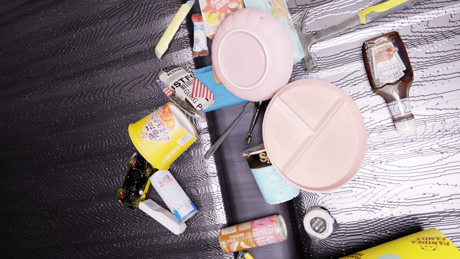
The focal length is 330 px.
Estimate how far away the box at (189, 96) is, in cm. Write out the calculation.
Opposite edges: (158, 74), (205, 119)
Physical size parallel to the image plane ≈ 15.5 cm
Size in pixels = √((205 - 158)² + (119 - 74)²) = 65 px
Distance = focal length · physical size / size in pixels = 330 · 15.5 / 65 = 78.7 cm
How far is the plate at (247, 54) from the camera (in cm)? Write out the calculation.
Opposite edges: (252, 7), (252, 101)
Physical size parallel to the image plane ≈ 19.0 cm
Size in pixels = 101 - 7 = 94 px
Distance = focal length · physical size / size in pixels = 330 · 19.0 / 94 = 66.7 cm
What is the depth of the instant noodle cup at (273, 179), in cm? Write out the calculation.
Opposite edges: (256, 145), (285, 201)
Physical size parallel to the image plane ≈ 13.7 cm
Size in pixels = √((285 - 256)² + (201 - 145)²) = 63 px
Distance = focal length · physical size / size in pixels = 330 · 13.7 / 63 = 71.8 cm
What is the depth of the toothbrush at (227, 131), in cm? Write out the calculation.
Opposite edges: (252, 102), (204, 158)
Physical size parallel to the image plane ≈ 17.5 cm
Size in pixels = √((252 - 204)² + (158 - 102)²) = 74 px
Distance = focal length · physical size / size in pixels = 330 · 17.5 / 74 = 78.0 cm
